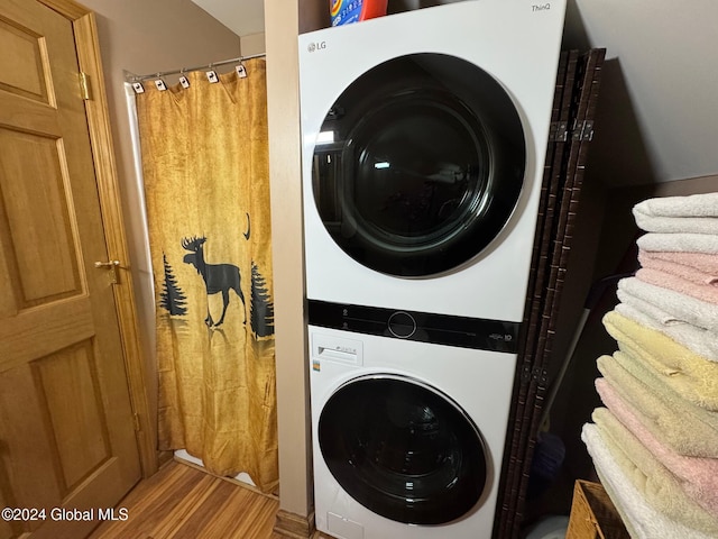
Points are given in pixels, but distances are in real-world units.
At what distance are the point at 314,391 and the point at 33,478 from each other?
1064mm

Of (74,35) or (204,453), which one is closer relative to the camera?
(74,35)

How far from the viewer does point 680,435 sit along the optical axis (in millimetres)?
399

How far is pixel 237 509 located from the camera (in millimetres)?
1354

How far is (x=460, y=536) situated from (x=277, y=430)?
2.52 ft

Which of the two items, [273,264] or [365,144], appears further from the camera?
[273,264]

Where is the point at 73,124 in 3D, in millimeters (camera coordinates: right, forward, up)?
(-1124, 1126, 572)

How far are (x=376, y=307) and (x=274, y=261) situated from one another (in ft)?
1.35

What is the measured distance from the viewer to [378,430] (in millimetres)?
1011

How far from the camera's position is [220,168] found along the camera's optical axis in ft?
4.01

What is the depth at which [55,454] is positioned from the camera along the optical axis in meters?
1.10

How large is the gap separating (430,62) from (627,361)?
2.61 feet

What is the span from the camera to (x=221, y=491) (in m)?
1.44

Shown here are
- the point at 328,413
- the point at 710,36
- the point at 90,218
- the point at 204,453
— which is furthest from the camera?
the point at 204,453

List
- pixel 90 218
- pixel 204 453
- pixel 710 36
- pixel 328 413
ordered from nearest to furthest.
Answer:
pixel 710 36 < pixel 328 413 < pixel 90 218 < pixel 204 453

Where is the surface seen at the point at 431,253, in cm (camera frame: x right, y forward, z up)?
(20, 79, 4)

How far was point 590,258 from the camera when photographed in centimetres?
145

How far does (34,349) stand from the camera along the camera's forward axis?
102 cm

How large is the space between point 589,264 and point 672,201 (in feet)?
3.80

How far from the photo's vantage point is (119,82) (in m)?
1.27

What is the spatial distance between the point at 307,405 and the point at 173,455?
3.75 feet

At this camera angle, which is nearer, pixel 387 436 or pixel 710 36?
pixel 710 36

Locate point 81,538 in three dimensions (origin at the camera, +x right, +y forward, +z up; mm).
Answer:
(-1157, 1191, -1120)
